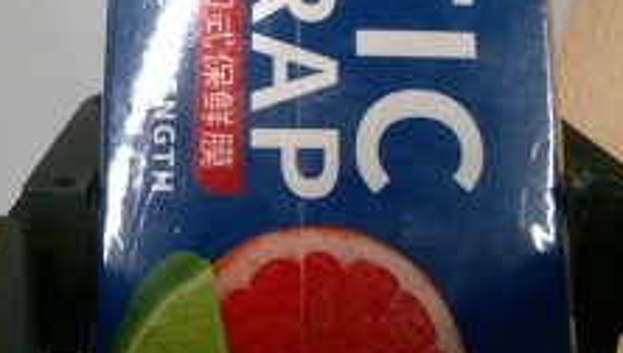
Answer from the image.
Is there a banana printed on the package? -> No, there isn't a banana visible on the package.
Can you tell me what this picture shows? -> A close-up of a shiny blue box of wrap with large white lettering and pictures of citrus fruit, with dark gripper parts on either side.
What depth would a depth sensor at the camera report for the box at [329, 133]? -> Roughly 7.4cm.
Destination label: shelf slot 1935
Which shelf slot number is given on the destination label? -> Slot 1935.
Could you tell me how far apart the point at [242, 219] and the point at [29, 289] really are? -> Roughly 2.5cm.
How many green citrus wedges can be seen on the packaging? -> Just one.
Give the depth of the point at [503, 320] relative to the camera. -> Roughly 7.4cm.
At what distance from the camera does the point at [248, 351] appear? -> Roughly 7.0cm.
